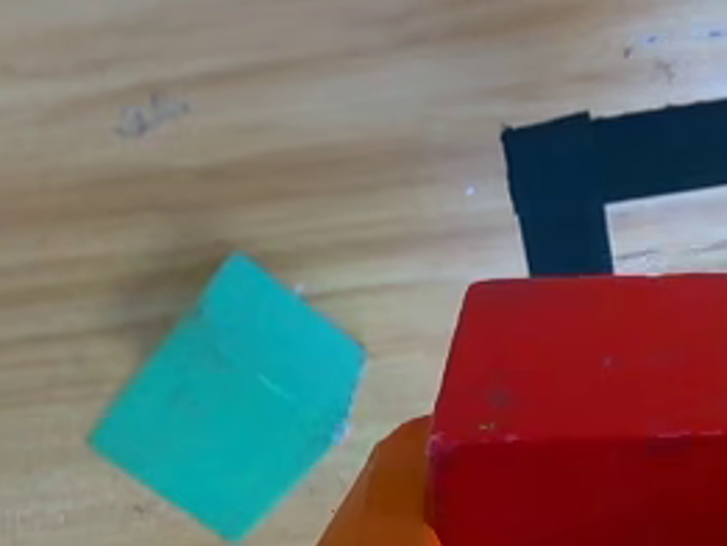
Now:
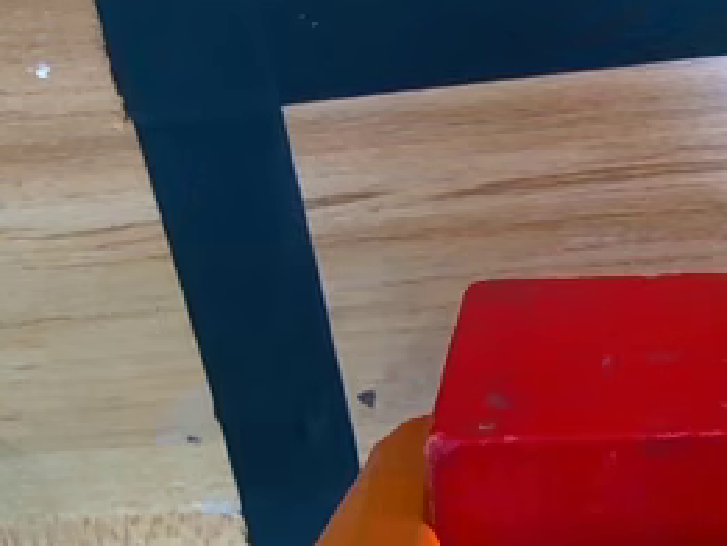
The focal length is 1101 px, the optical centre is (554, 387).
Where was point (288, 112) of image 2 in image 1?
[608, 208]
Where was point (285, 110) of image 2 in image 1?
[606, 207]
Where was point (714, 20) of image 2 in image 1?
out of view
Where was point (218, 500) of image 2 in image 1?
hidden
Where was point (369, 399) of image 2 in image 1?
hidden
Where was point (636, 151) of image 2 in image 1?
out of view
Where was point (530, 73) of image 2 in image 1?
out of view
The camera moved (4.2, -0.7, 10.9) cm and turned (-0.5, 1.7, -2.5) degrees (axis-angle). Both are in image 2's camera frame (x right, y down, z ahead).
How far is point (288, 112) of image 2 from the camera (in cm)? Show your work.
Match in image 1: (608, 208)
Lens distortion: small
Without the rotation = (608, 208) rotated by (0.5, -1.7, 2.5) degrees = (583, 200)
Parallax in x = 583 − 288 = 295 px
Pixels from centre = 583 − 554 = 29 px
Depth = (focal length × move right − pixels from centre × move ahead) / parallax = (1101 × 4.2 − 29 × 10.9) / 295 = (4624.2 − 316.1) / 295 = 4308.1 / 295 = 14.6 cm
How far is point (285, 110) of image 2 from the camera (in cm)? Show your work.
Match in image 1: (606, 207)
Lens distortion: small
Without the rotation = (606, 207) rotated by (0.5, -1.7, 2.5) degrees = (581, 199)
Parallax in x = 581 − 285 = 296 px
Pixels from centre = 581 − 554 = 27 px
Depth = (focal length × move right − pixels from centre × move ahead) / parallax = (1101 × 4.2 − 27 × 10.9) / 296 = (4624.2 − 294.3) / 296 = 4329.9 / 296 = 14.6 cm
